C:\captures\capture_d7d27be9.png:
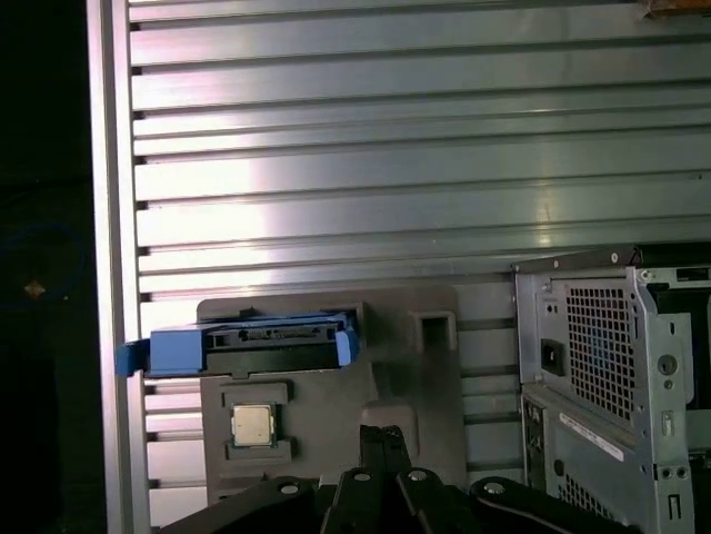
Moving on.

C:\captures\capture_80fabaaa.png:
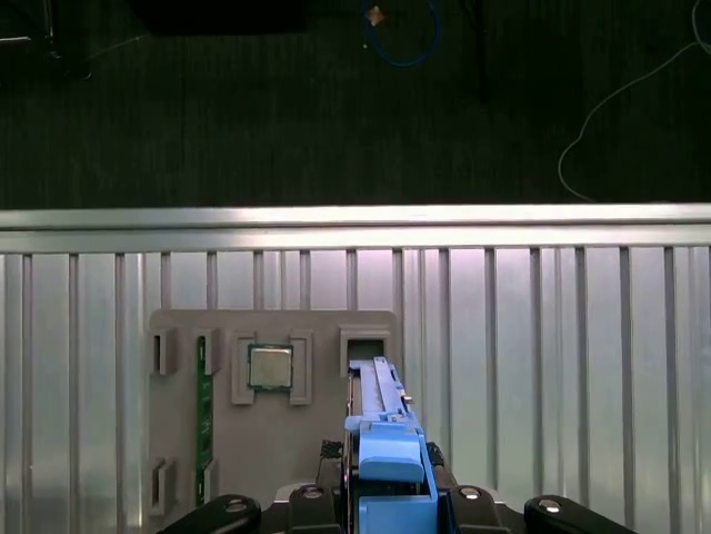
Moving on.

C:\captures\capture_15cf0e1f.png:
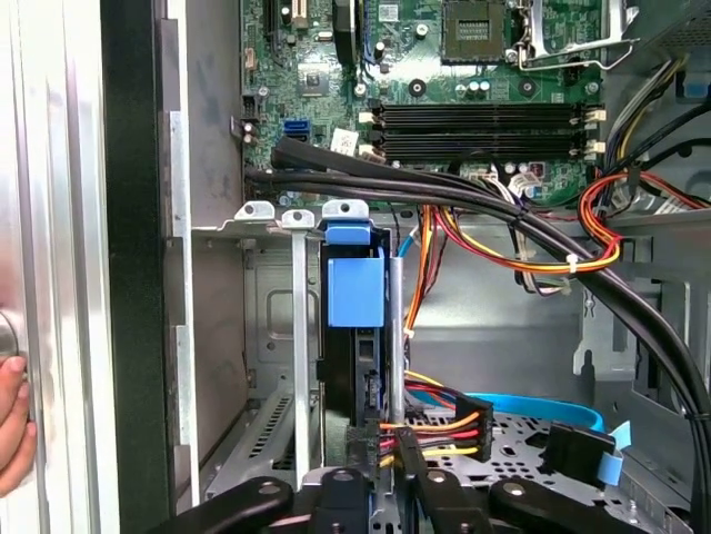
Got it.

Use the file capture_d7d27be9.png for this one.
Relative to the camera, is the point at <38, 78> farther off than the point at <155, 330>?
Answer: Yes.
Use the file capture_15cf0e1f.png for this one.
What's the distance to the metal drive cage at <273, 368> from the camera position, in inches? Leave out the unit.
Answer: 12.7
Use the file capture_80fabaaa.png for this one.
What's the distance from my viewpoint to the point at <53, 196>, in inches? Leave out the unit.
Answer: 46.4
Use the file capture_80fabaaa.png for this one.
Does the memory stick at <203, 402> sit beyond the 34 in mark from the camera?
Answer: No.
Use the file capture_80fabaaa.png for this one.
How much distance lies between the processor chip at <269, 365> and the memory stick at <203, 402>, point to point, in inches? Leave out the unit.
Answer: 2.3
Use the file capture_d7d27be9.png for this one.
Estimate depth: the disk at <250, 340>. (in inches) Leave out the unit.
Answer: 8.7
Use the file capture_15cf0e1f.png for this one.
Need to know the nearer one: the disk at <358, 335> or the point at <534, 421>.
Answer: disk at <358, 335>
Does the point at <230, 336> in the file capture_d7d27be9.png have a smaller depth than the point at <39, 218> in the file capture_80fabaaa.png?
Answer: Yes.
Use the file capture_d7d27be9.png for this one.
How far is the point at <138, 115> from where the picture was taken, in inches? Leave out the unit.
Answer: 15.1
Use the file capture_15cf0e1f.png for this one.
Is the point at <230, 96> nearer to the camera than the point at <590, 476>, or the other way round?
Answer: point at <590, 476>
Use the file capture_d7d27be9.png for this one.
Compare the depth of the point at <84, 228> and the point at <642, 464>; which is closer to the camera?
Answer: point at <642, 464>
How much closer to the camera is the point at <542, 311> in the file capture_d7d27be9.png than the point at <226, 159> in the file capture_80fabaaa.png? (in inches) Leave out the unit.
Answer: 33.1
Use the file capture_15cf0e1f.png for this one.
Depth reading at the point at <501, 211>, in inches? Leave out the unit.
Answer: 9.6
